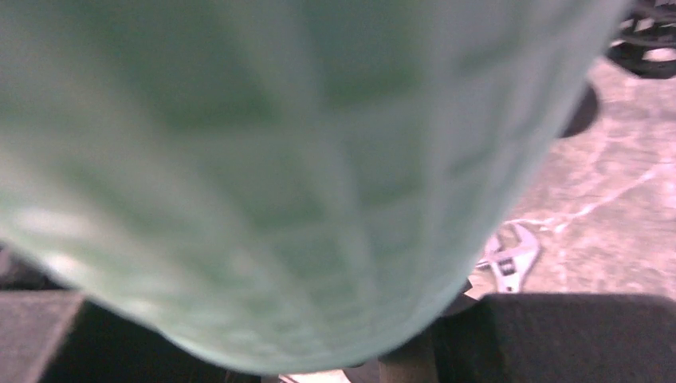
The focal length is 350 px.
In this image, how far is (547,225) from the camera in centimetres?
45.4

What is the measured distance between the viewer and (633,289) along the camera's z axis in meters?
0.406

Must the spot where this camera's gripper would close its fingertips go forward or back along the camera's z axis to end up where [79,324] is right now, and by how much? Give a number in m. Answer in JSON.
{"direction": "back", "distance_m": 0.116}

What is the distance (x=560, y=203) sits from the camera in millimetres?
460

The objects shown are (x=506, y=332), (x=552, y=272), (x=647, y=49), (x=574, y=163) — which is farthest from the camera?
(x=574, y=163)

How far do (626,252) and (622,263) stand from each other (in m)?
0.015

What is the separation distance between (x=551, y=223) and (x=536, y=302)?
491mm

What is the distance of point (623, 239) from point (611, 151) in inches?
4.87

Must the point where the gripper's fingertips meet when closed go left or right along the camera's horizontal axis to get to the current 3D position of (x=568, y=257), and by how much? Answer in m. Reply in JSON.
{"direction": "right", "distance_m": 0.290}

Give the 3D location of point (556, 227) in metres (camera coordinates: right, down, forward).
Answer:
(0.279, 0.049, 0.450)

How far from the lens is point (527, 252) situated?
0.434 meters

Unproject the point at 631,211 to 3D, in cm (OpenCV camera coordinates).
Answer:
(36.7, 2.8, 43.6)

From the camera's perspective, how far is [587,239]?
43.6 centimetres

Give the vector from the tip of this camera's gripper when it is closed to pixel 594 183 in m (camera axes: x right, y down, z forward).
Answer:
(0.341, -0.028, 0.310)

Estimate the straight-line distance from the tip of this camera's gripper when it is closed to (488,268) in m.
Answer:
0.365

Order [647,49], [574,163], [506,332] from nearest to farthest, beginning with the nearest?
[506,332]
[647,49]
[574,163]

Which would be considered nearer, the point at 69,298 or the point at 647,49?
the point at 69,298

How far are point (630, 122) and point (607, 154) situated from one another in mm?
60

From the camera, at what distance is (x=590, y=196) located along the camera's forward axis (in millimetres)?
454

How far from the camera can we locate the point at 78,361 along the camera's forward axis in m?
0.031

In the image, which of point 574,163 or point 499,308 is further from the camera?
point 574,163

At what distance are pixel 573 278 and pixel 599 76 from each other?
0.306m

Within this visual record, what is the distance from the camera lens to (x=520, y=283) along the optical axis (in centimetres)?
42.8

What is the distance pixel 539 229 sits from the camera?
17.89 inches

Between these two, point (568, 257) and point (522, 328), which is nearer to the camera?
point (522, 328)

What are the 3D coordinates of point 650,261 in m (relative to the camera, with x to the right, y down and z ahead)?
(0.369, 0.086, 0.412)

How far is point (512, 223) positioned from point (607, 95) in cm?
24.6
